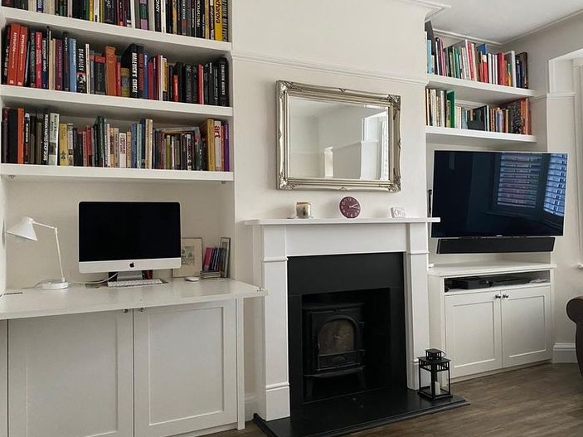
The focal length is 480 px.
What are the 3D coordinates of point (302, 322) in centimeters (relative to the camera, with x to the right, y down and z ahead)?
(7, 67, 306)

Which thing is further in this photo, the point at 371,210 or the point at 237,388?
the point at 371,210

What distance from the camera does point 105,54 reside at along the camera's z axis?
2.73 meters

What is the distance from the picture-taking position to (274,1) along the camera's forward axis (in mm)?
3050

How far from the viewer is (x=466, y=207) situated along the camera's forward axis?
3809 millimetres

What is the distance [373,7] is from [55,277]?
9.03 ft

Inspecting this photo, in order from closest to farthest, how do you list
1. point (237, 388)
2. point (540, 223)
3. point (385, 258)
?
point (237, 388) → point (385, 258) → point (540, 223)

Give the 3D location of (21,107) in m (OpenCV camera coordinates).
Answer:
(-1.51, -0.62, 2.68)

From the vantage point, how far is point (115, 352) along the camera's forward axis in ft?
8.09

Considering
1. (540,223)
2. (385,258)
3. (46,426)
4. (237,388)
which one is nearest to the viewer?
(46,426)

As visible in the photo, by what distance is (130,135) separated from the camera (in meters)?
2.77

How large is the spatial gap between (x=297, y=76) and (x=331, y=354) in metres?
1.85

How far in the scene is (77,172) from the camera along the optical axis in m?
2.57

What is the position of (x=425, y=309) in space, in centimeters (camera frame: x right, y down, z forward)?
(94, 64, 333)

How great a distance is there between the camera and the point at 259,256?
2873mm

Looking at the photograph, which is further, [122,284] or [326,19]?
[326,19]

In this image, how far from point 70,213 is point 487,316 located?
302 centimetres

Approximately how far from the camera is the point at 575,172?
4014 mm

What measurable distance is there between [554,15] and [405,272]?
2444mm

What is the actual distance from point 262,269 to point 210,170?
0.68m

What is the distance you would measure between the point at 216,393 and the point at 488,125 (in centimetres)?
308

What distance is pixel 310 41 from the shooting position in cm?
316

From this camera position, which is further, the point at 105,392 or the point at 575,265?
the point at 575,265
